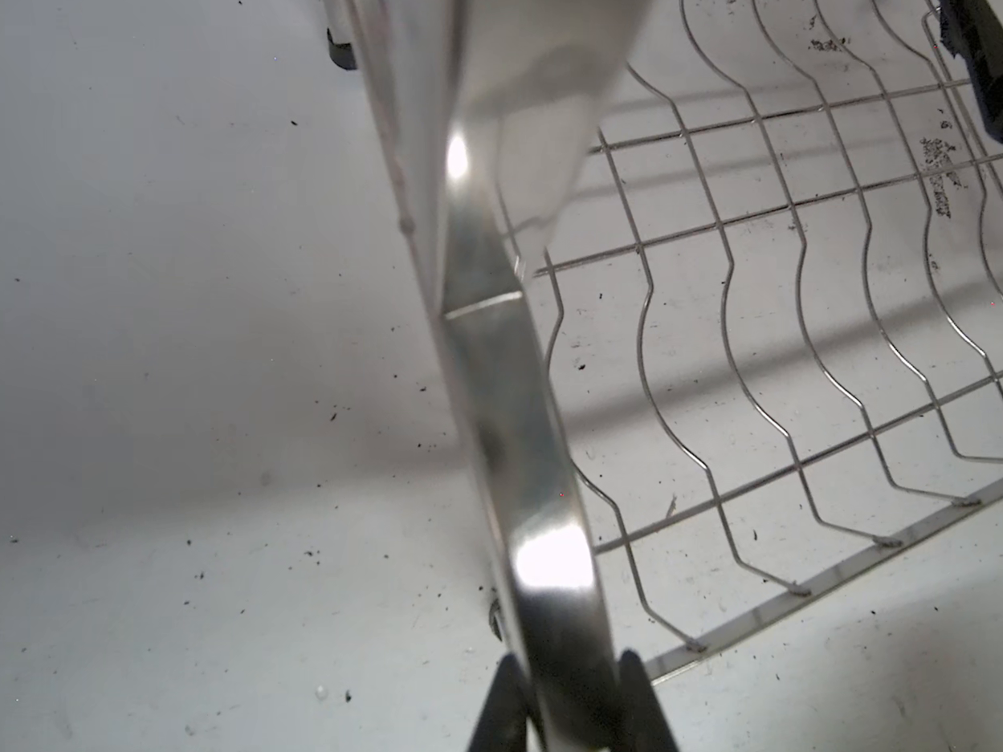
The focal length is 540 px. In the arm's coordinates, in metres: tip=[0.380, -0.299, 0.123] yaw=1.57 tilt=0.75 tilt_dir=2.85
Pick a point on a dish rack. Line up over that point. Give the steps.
Dish rack: pixel (829, 316)
Going straight down, the gripper lands at: (562, 679)
Error right in the image ~ 0.158 m
Error up in the image ~ 0.109 m
Image right, in the arm's axes = (cos(yaw), sin(yaw)) = (cos(1.57), sin(1.57)) = (0.001, 1.000)
Image up, in the arm's axes = (-sin(yaw), cos(yaw)) = (-1.000, 0.001)
Move = error right * image right + error up * image up = 0.158 * (0.001, 1.000) + 0.109 * (-1.000, 0.001) = (-0.109, 0.158) m
New position = tip + move = (0.380, -0.299) + (-0.109, 0.158) = (0.271, -0.141) m
Distance to move = sqrt((-0.109)**2 + 0.158**2) = 0.192 m
Already lined up (within 0.02 m)? 0.192 >= 0.02, so no
